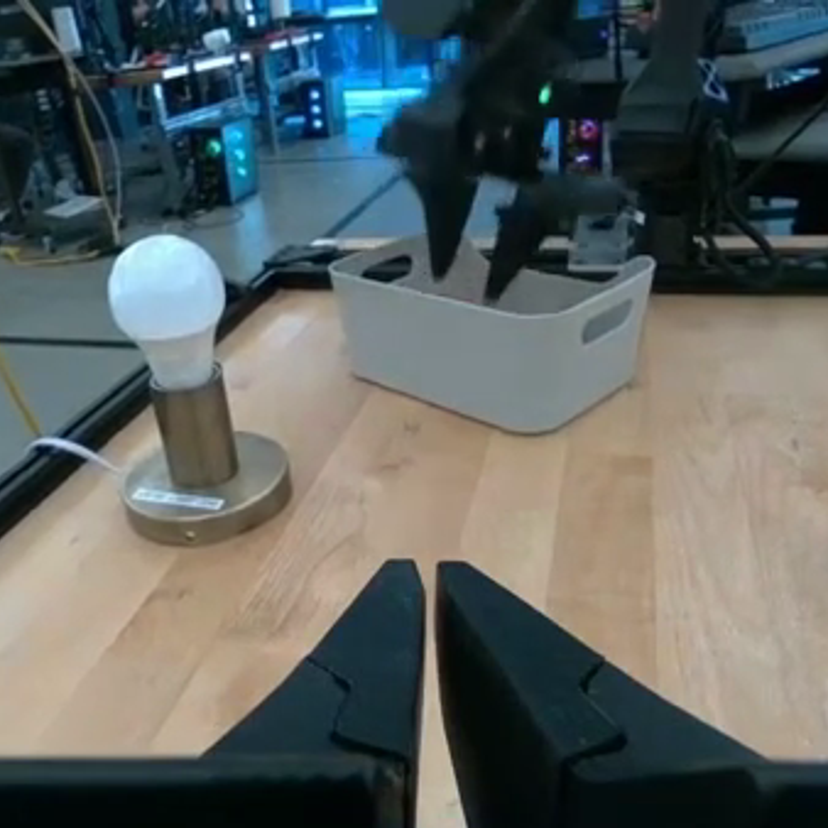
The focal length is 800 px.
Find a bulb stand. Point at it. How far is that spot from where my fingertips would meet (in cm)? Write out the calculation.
Where the fingertips would meet: at (423, 587), depth ≈ 11.0 cm
Bulb stand: at (209, 488), depth ≈ 44.9 cm
Ahead = object depth − fingertip depth = 44.9 − 11.0 = 33.9 cm
Right of the fingertips ≈ -8.9 cm
Down from the fingertips ≈ 0.3 cm
Distance = √(ahead² + right² + down²) = √(33.9² + (-8.9)² + 0.3²) = 35.1 cm
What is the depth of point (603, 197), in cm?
47.3
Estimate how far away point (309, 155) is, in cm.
518.0
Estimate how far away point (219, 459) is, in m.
0.448
